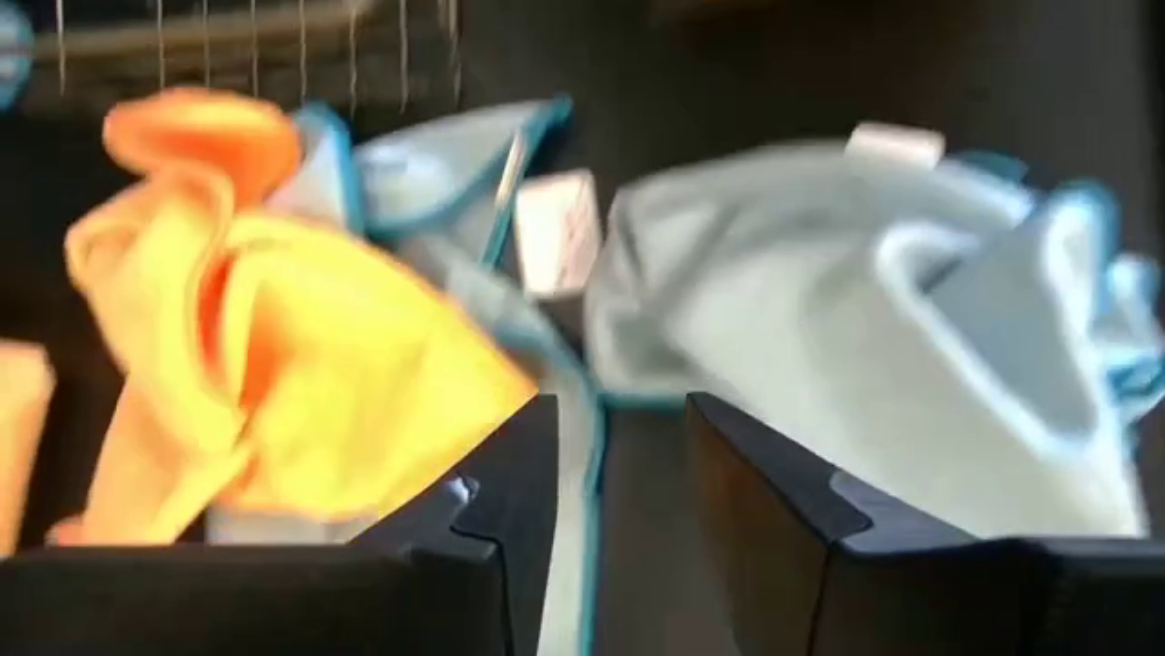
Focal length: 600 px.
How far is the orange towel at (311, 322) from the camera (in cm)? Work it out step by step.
Physical span: about 15.2 cm
Edge pixels: (94, 314), (476, 329)
Apparent span = sqrt((476 - 94)^2 + (329 - 314)^2) = 382 px
Depth = focal length * physical span / apparent span = 600 * 15.2 / 382 = 23.9 cm
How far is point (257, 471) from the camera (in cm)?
24.4
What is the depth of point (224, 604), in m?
0.034
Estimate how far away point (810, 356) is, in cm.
20.3
